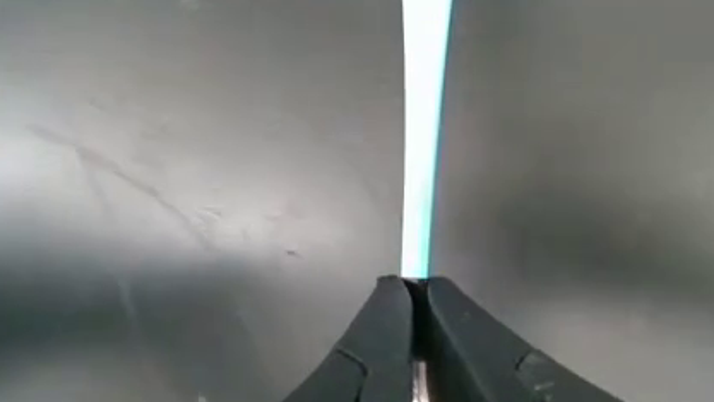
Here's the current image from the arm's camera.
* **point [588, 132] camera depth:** 17.1 cm.
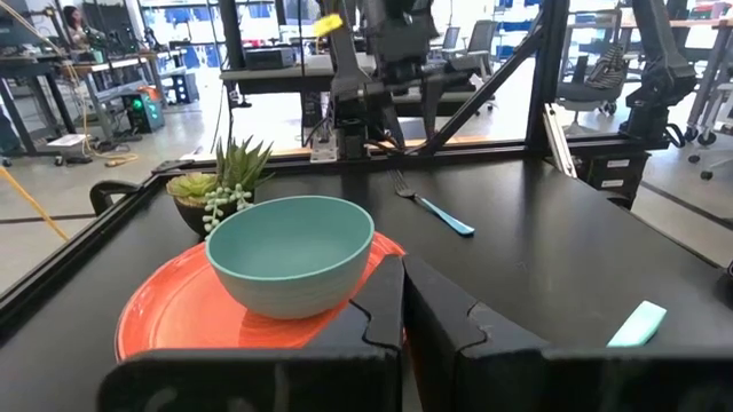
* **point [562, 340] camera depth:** 31.0 cm.
